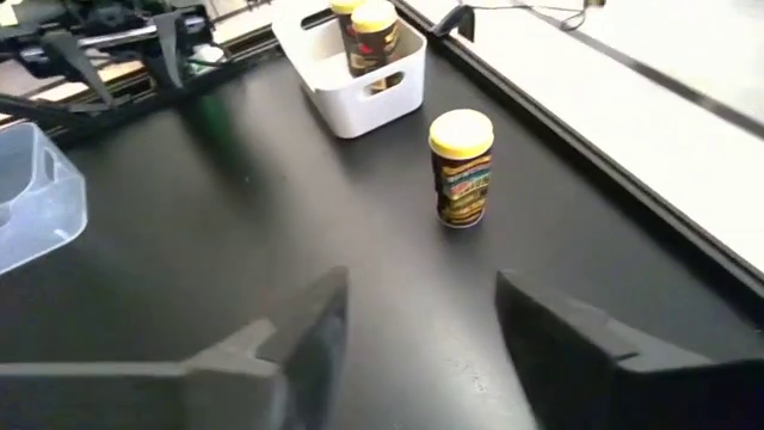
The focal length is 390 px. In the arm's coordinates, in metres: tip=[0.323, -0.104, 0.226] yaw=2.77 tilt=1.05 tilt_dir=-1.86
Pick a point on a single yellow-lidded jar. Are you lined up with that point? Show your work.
Single yellow-lidded jar: at (460, 167)
Where the gripper would land if lowered straight down: below the picture
Error right in the picture: about 0.031 m
Error up in the picture: about 0.184 m
Picture right, in the arm's axes = (cos(yaw), sin(yaw)) = (cos(2.77), sin(2.77)) = (-0.932, 0.363)
Picture up, in the arm's axes = (-sin(yaw), cos(yaw)) = (-0.363, -0.932)
Move = error right * picture right + error up * picture up = 0.031 * (-0.932, 0.363) + 0.184 * (-0.363, -0.932) = (-0.096, -0.160) m
New position = tip + move = (0.323, -0.104) + (-0.096, -0.160) = (0.227, -0.264) m
Distance to move = sqrt((-0.096)^2 + (-0.160)^2) = 0.187 m
Lined up (within 0.02 m)? 0.187 >= 0.02, so no
